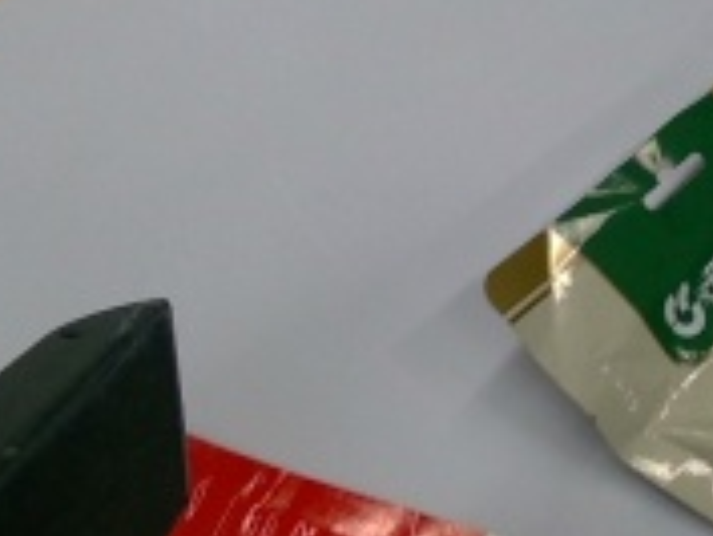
(1) In this picture, how far from the camera is the spot at [296, 239]? [cm] Return JSON.
Solution: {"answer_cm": 25.8}
(2) Find out if the spot at [392, 421] is farther than 40 centimeters from the camera
Return JSON.
Solution: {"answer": false}
(3) Which is more close to camera, the spot at [569, 14] or the spot at [360, 340]? Return JSON.
Solution: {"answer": "spot at [360, 340]"}
(4) Estimate the camera's range to the spot at [356, 118]. [cm] Return JSON.
Solution: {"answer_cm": 28.7}
(5) Compare the depth of the spot at [300, 143] and the spot at [223, 489]. Which is farther? Return JSON.
Solution: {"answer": "spot at [300, 143]"}
(6) Compute the norm of the vector from the spot at [356, 118] to the spot at [360, 340]. [cm] Return JSON.
Solution: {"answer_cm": 8.8}
(7) What's the 3D distance the spot at [569, 14] to the spot at [296, 239]? [cm] Return JSON.
Solution: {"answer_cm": 13.0}
